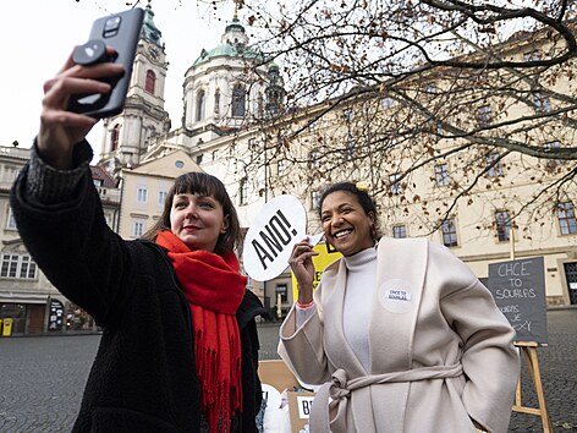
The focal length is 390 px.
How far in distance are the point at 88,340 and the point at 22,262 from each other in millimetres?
13589

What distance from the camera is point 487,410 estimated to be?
167cm

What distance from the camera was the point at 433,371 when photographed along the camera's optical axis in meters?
1.79

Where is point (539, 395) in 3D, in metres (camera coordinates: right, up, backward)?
(2.62, -1.86, -4.09)

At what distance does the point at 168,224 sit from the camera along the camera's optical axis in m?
2.02

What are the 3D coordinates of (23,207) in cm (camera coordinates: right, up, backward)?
(-63, 2, -92)

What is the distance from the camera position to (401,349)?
1.80 metres

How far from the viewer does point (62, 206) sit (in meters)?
0.94

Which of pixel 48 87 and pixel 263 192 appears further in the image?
pixel 263 192

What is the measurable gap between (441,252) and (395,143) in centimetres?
531

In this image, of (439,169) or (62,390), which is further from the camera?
(439,169)

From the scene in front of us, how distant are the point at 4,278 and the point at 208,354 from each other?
113 feet

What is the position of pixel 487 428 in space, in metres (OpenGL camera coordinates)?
(0.85, -0.90, -1.67)

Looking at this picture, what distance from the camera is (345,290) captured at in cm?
220

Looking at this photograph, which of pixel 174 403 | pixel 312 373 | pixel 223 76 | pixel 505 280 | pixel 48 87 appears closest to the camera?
pixel 48 87

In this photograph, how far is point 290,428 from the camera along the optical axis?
11.7 feet

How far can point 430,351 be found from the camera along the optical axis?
182 cm

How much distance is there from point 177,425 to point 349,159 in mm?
6318

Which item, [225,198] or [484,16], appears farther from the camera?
[484,16]

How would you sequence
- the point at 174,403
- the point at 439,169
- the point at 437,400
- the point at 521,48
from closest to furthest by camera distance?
1. the point at 174,403
2. the point at 437,400
3. the point at 521,48
4. the point at 439,169

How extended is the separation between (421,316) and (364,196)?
89 cm

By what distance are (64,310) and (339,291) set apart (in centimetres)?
3248

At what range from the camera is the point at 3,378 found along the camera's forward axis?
9.09m
